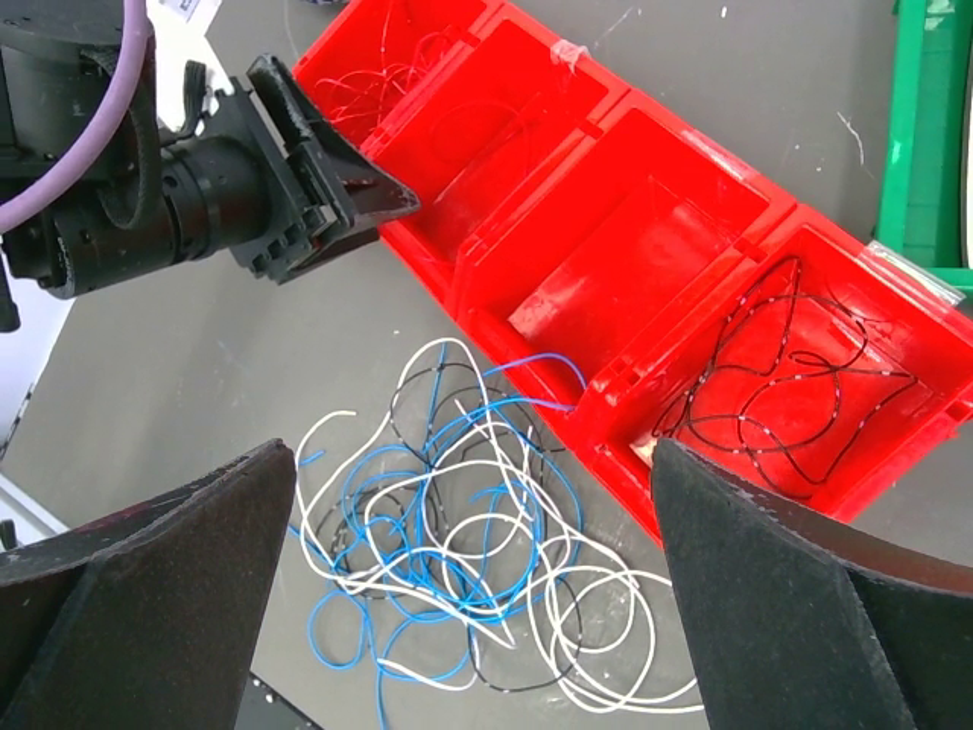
For alignment with the red tray seen at (x=589, y=231), is a left correction of the hand required? True or false?

false

Give the lateral move that would center the gripper on the green tray seen at (x=920, y=213). Use meters.

The left/right gap between the gripper fingers and the green tray seen at (x=920, y=213) measures 0.259 m right.

Report the distance the green tray seen at (x=920, y=213) lies ahead of the fingertips along the gripper's heading. Use meters.

The gripper's remaining advance to be level with the green tray seen at (x=920, y=213) is 0.211 m.

I need the approach-axis distance from the fingertips to the red tray seen at (x=589, y=231). Use meters.

For the fingertips to be even with the red tray seen at (x=589, y=231), the arm must advance 0.260 m.

